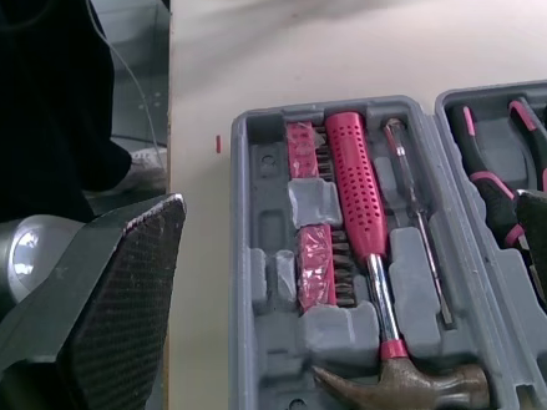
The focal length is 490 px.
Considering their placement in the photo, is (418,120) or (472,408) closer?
(472,408)

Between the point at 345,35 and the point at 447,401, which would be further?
the point at 345,35

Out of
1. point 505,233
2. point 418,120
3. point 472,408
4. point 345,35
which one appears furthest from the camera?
point 345,35

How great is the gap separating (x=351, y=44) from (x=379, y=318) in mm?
217

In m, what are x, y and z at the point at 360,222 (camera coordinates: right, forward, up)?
(0.047, 0.256, -0.009)

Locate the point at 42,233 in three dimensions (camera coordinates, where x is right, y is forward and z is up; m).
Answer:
(-0.165, 0.368, -0.020)

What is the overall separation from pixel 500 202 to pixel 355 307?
0.095 meters

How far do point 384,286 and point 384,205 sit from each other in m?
0.051

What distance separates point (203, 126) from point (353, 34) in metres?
0.136

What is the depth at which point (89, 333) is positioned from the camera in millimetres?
64

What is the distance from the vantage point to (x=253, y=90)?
1.146ft

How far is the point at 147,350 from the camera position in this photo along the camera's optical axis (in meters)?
0.081

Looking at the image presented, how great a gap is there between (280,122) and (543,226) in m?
0.230

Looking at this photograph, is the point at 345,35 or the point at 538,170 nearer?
the point at 538,170

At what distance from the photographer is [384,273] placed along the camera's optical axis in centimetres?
24.2

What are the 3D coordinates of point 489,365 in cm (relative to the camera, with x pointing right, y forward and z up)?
(9.2, 20.6, -6.8)

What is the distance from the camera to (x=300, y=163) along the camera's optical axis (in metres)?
0.284

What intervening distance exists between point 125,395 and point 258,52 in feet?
1.091

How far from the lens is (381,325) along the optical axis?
0.227m

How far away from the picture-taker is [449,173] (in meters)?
0.263

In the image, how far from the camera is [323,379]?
0.702 ft

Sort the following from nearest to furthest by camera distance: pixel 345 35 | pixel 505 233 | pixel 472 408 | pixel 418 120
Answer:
pixel 472 408 → pixel 505 233 → pixel 418 120 → pixel 345 35

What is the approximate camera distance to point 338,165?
27.8cm
